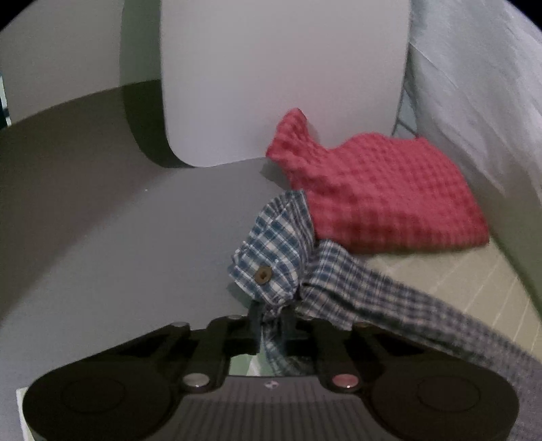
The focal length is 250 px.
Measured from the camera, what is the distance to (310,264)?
0.165 metres

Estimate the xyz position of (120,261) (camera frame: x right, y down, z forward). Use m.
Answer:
(-0.123, 0.013, 0.184)

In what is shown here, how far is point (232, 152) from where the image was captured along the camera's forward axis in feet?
0.937

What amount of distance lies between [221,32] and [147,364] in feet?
0.941

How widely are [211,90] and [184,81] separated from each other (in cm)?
3.2

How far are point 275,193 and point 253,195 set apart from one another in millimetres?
24

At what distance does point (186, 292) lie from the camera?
0.175 metres

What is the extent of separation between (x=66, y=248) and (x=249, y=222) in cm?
18.3

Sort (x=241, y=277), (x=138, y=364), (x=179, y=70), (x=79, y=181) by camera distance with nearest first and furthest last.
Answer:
1. (x=138, y=364)
2. (x=241, y=277)
3. (x=179, y=70)
4. (x=79, y=181)

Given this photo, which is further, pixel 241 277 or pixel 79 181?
pixel 79 181

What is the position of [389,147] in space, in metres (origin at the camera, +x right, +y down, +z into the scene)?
(0.165, -0.132, 0.296)

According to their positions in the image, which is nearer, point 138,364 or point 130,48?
point 138,364

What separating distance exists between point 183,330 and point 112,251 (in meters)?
0.145

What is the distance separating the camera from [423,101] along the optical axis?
31.2 cm

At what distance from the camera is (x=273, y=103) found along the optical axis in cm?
27.0

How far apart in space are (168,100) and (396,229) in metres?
0.262

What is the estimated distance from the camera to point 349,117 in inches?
12.73

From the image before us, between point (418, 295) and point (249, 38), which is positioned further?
point (249, 38)

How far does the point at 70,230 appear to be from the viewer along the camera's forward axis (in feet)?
0.653

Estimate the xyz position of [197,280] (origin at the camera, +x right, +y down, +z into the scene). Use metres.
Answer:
(-0.052, 0.026, 0.182)

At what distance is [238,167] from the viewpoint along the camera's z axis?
28.8 centimetres

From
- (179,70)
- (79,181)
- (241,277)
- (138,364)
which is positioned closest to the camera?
(138,364)

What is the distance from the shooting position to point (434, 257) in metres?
0.221
